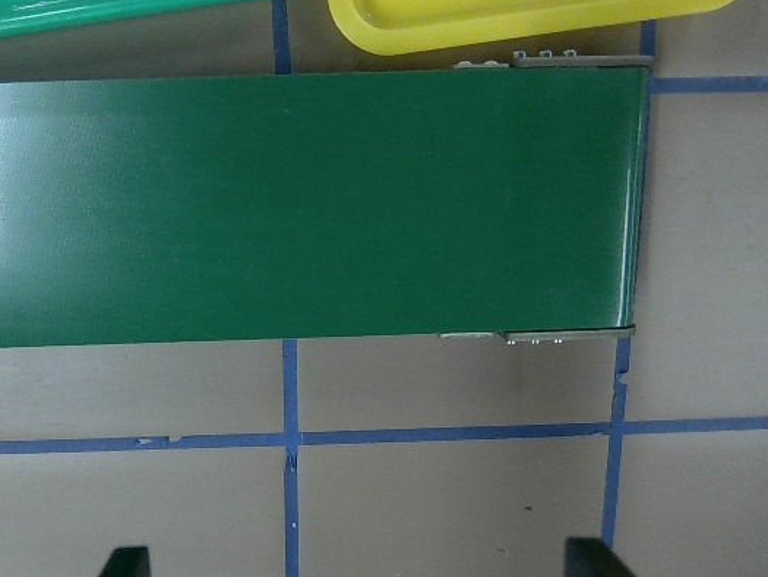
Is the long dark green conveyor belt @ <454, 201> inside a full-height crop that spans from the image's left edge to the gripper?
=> no
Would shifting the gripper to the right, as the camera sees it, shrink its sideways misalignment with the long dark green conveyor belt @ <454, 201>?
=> yes
